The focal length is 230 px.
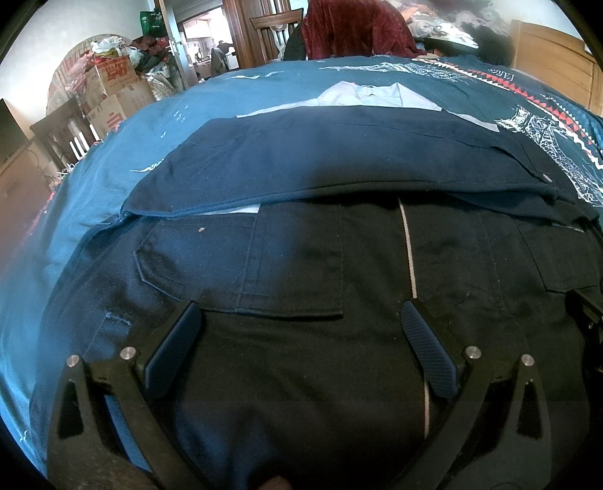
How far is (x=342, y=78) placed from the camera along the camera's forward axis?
413mm

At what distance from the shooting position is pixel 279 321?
0.302ft

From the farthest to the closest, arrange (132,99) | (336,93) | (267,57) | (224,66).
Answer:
1. (224,66)
2. (267,57)
3. (132,99)
4. (336,93)

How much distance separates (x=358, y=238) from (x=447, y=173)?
3.36 inches

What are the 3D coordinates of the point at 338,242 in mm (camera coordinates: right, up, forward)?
(20, -1, 111)

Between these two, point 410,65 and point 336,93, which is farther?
point 410,65

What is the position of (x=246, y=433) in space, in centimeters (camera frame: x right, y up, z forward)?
(-1.7, -6.5, 5.6)

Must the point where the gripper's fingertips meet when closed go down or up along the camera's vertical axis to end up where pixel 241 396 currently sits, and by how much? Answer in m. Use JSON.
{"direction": "down", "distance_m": 0.020}

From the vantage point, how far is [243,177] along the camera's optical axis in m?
0.15

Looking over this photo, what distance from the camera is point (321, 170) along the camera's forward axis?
0.472 feet

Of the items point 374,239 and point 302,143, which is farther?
point 302,143

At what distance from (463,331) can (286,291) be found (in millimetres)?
81

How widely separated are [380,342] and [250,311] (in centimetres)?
5.6

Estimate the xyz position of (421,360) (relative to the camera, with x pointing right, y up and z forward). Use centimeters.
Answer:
(4.7, -4.5, 7.0)

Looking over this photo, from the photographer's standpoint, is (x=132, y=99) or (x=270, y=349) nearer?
(x=270, y=349)

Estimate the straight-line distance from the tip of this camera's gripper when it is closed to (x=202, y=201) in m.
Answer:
0.09

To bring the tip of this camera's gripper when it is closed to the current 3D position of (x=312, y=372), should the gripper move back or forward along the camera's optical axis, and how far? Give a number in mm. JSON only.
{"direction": "back", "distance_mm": 54}

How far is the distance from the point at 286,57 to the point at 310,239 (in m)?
1.56

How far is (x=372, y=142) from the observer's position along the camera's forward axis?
6.32 inches

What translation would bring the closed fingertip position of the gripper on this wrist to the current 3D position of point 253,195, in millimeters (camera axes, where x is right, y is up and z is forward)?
(-28, 64, 8)

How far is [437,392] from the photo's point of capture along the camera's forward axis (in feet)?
0.18

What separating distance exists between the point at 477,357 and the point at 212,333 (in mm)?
102

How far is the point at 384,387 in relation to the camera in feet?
0.22

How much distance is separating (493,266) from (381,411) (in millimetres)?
95

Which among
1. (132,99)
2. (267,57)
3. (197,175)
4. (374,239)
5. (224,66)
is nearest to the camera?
(374,239)

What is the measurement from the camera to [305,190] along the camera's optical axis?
5.27 inches

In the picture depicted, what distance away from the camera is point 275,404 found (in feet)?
0.22
